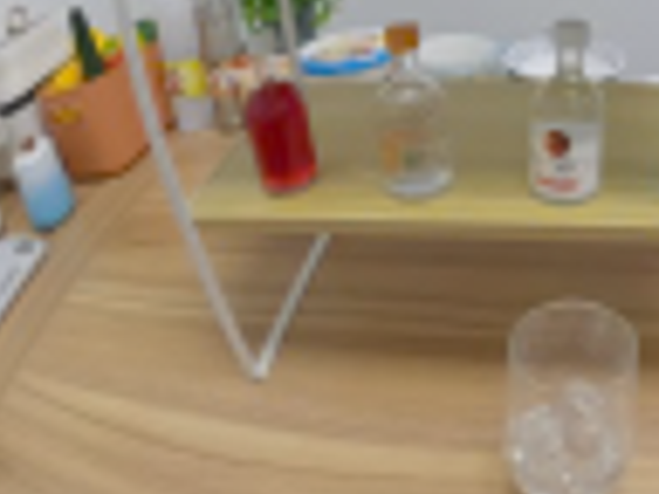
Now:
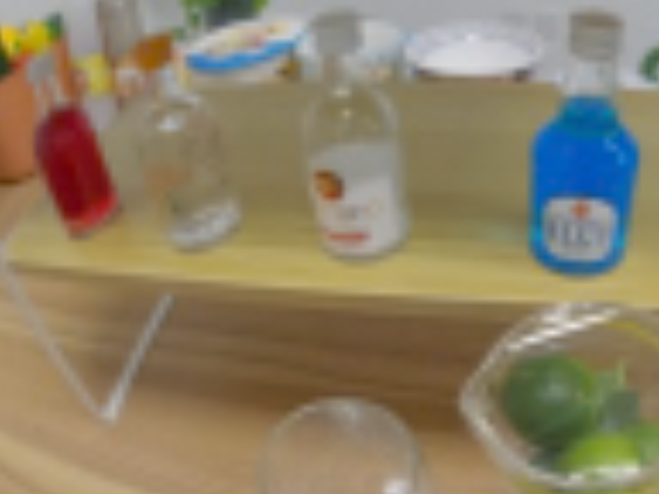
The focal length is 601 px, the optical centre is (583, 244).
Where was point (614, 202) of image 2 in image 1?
out of view
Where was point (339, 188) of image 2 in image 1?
[565, 145]
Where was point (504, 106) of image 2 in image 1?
[632, 100]
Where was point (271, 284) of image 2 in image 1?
[497, 221]
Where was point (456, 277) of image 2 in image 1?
[641, 214]
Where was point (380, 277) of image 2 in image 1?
[585, 215]
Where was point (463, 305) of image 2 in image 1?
[649, 232]
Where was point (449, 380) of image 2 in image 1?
hidden
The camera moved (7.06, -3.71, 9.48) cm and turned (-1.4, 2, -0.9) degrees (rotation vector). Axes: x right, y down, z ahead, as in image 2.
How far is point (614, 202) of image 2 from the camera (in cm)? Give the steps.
In image 1: out of view, so can't triangulate
Depth ≈ 21.8 cm
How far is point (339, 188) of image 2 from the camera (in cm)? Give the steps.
In image 1: (565, 145)
Lens distortion: too large to triangulate
Depth ≈ 20.8 cm
